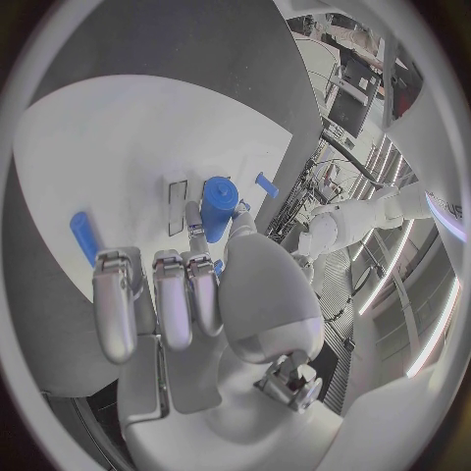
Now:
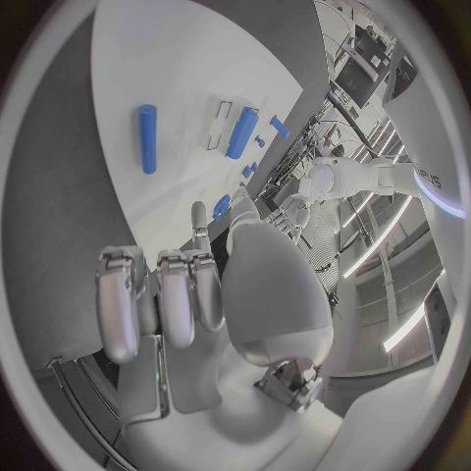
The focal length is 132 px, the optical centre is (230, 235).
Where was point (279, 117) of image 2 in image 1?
[265, 174]
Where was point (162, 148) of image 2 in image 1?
[113, 244]
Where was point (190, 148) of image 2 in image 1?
[150, 236]
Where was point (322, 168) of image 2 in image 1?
[322, 219]
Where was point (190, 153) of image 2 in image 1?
[152, 241]
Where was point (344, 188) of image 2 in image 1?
[350, 235]
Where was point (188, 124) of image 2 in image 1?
[138, 214]
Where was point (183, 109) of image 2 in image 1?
[126, 202]
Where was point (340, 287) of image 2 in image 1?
[356, 328]
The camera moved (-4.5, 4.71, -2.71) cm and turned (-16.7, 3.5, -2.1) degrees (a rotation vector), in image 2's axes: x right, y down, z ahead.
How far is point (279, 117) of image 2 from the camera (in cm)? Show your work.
Match in image 1: (265, 174)
Lens distortion: too large to triangulate
Depth by eye ≈ 24.3 cm
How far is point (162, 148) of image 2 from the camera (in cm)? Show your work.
Match in image 1: (113, 244)
Lens distortion: too large to triangulate
Depth by eye ≈ 11.3 cm
